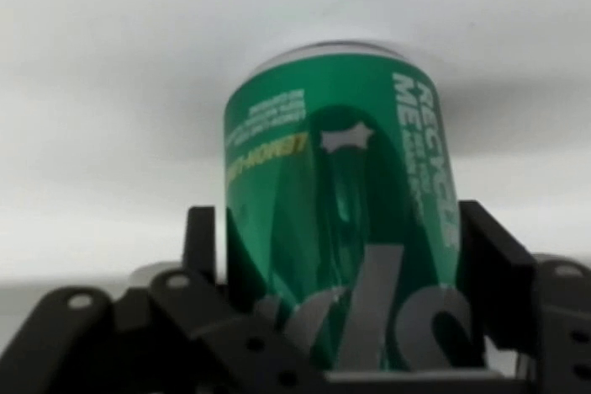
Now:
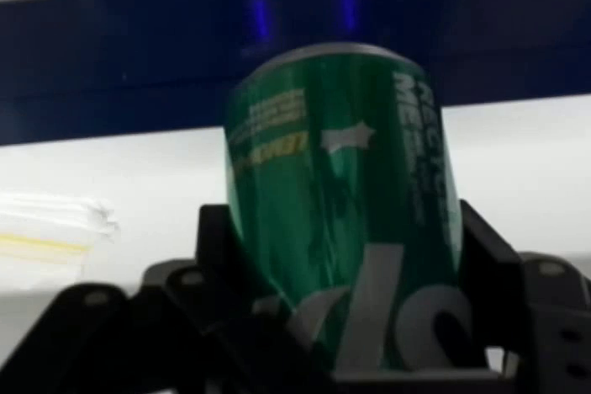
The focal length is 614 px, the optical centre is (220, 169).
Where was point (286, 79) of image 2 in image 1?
moved
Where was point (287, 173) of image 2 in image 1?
moved
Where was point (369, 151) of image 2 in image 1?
moved
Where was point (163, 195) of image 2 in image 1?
[36, 116]
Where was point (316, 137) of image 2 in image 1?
moved
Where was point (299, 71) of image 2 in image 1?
moved
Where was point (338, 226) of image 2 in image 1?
moved
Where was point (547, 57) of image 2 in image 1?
out of view
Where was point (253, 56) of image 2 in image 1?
out of view
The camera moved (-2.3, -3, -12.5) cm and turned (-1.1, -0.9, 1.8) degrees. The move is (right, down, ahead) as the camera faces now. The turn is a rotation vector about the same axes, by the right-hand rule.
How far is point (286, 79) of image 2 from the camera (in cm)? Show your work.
Match in image 1: it moved, so can't triangulate
Depth ≈ 14.6 cm
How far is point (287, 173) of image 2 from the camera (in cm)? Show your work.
Match in image 1: it moved, so can't triangulate
Depth ≈ 13.7 cm
